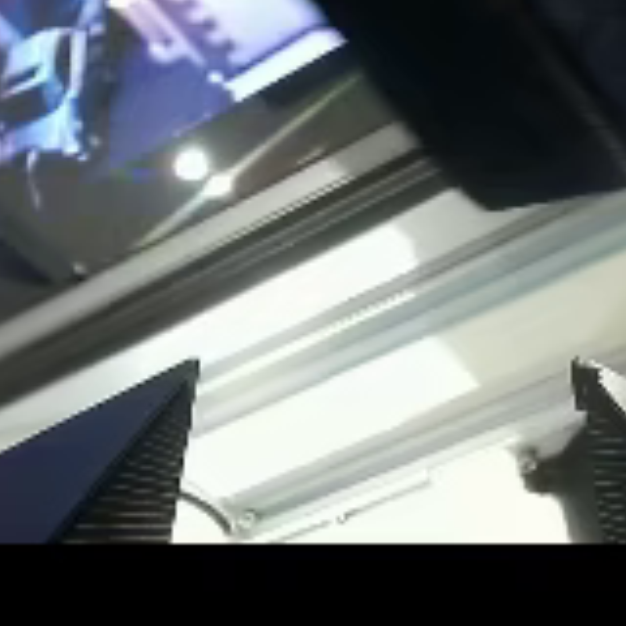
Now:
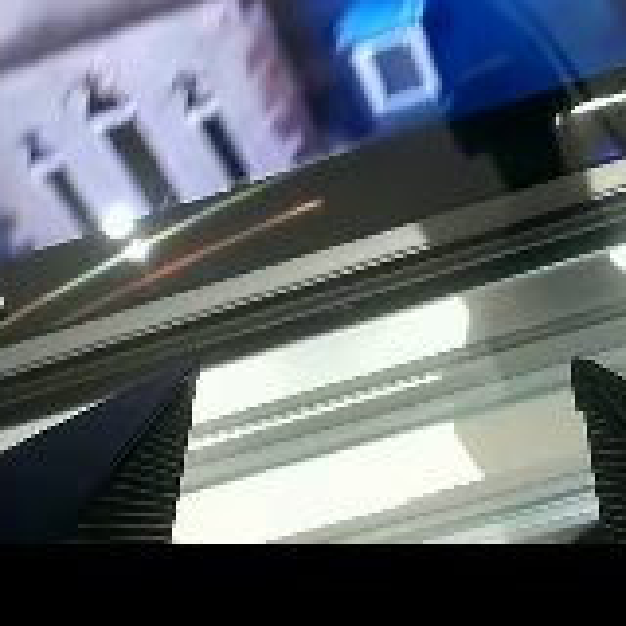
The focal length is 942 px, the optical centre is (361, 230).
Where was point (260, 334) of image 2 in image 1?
[228, 275]
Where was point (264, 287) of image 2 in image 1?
[218, 230]
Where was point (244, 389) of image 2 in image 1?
[228, 329]
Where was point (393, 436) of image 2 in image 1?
[386, 353]
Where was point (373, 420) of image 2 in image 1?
[362, 341]
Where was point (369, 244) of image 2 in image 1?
[309, 172]
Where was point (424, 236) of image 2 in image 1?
[361, 155]
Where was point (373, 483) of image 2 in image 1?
[379, 399]
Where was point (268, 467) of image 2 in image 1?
[273, 399]
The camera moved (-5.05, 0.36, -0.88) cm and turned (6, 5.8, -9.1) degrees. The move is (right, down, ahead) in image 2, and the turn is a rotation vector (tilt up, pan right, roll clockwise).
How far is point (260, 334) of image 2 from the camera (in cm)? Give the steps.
Match in image 1: (228, 275)
Lens distortion: small
With the camera's turn undone = (228, 275) rotated by (-6, -5.8, 9.1) degrees = (114, 346)
Parallax in x = 114 - 260 = -146 px
Pixels from centre = 114 - 361 = -247 px
Depth = (focal length * move right - pixels from centre * move ahead) / parallax = (942 * (-5.05) - (-247) * (-0.88)) / (-146) = (-4757.1 - 217.36) / (-146) = -4974.46 / (-146) = 34.1 cm
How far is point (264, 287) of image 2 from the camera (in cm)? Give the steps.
Match in image 1: (218, 230)
Lens distortion: small
With the camera's turn undone = (218, 230) rotated by (-6, -5.8, 9.1) degrees = (112, 299)
Parallax in x = 112 - 264 = -152 px
Pixels from centre = 112 - 361 = -249 px
Depth = (focal length * move right - pixels from centre * move ahead) / parallax = (942 * (-5.05) - (-249) * (-0.88)) / (-152) = (-4757.1 - 219.12) / (-152) = -4976.22 / (-152) = 32.7 cm
